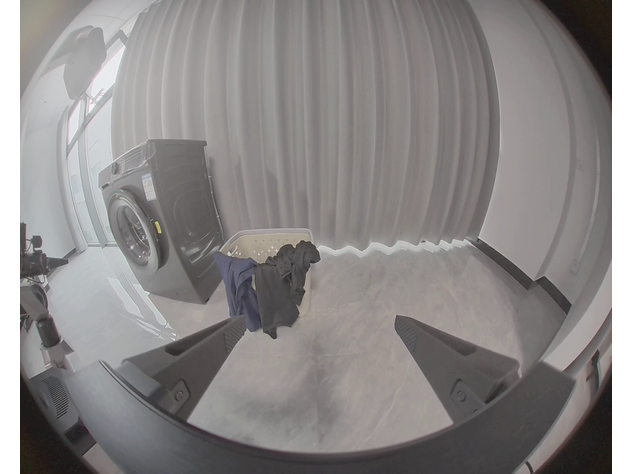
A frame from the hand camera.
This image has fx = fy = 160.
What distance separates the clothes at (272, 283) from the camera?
0.558 m
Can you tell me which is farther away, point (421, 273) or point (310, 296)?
point (421, 273)
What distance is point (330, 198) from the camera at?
1.059 m
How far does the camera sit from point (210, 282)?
0.808 m
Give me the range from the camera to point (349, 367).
0.495 m
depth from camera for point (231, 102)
0.760 m
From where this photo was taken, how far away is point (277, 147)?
0.868 m
